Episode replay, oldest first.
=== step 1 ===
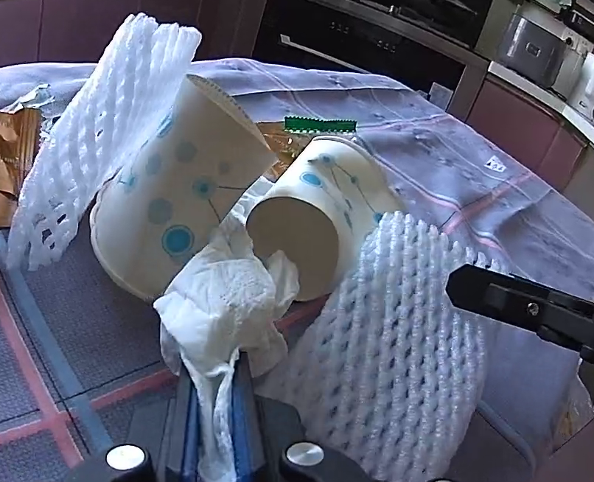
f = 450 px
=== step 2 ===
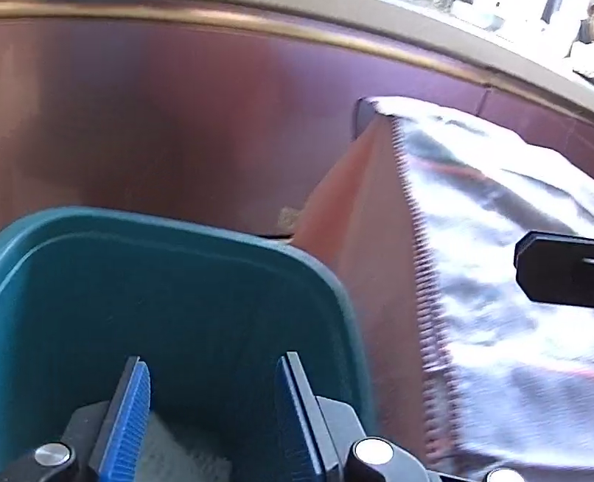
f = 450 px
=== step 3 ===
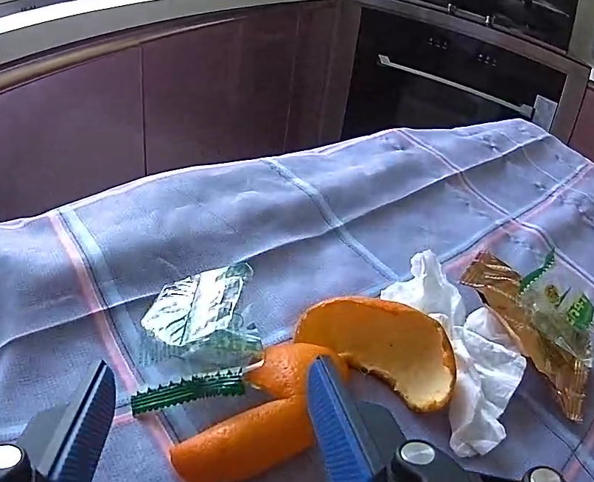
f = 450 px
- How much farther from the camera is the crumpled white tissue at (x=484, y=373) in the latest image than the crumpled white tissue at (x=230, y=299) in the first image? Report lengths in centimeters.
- 10 centimeters
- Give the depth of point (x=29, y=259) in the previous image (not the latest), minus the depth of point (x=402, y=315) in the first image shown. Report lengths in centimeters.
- 6 centimeters
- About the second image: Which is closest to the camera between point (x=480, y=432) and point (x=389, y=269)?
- point (x=480, y=432)
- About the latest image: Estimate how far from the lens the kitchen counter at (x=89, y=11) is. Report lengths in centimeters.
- about 52 centimeters
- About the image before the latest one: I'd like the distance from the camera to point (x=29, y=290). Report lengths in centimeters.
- about 21 centimeters
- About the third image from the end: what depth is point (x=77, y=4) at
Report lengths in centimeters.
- about 75 centimeters
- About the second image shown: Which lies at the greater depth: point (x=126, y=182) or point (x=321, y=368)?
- point (x=126, y=182)
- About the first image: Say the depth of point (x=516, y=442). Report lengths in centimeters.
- about 18 centimeters
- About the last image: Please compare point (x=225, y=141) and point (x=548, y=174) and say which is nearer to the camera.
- point (x=548, y=174)
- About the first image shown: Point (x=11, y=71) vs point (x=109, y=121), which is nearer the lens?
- point (x=109, y=121)
